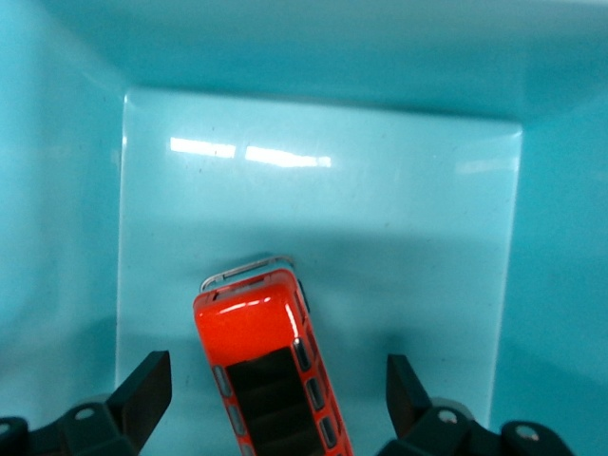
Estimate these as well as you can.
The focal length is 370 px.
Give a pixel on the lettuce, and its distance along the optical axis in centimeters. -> not visible
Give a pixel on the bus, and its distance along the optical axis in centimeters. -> 261,333, 14.8 centimeters
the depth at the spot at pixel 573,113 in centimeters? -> ~17.5 centimeters
